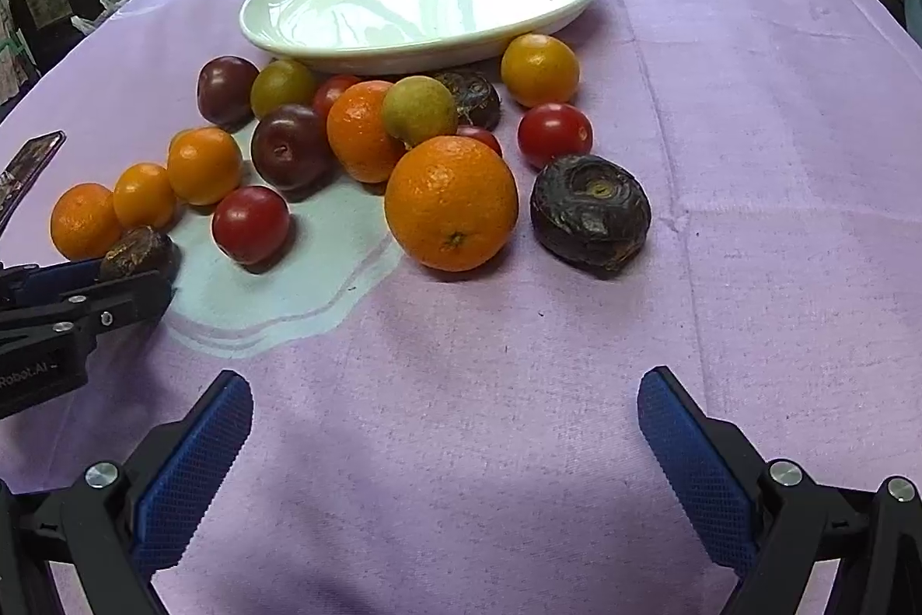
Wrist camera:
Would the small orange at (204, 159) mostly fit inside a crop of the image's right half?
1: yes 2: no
2

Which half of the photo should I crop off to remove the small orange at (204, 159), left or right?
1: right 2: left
2

